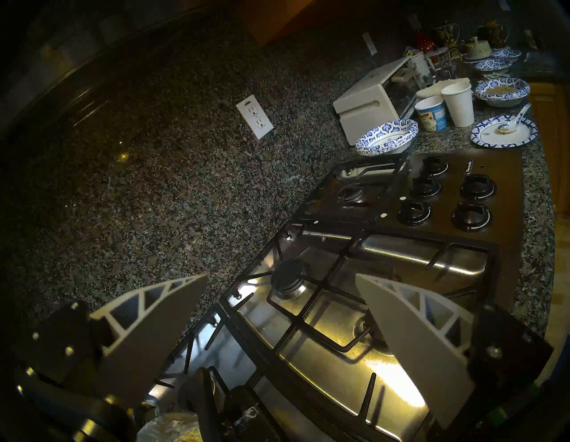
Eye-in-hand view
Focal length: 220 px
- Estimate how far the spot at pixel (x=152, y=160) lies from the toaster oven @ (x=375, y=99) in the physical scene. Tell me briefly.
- Straight line: 26 inches.
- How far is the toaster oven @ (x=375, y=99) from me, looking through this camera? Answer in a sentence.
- I'd estimate 25 inches.
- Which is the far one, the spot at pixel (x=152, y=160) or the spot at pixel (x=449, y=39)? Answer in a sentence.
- That's the spot at pixel (x=449, y=39).
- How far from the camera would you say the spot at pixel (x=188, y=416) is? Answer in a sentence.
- It's 8 inches away.
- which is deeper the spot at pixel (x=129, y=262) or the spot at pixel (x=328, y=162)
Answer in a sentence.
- That would be the spot at pixel (x=328, y=162).
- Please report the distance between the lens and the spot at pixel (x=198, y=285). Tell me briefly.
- Maybe 4 inches.
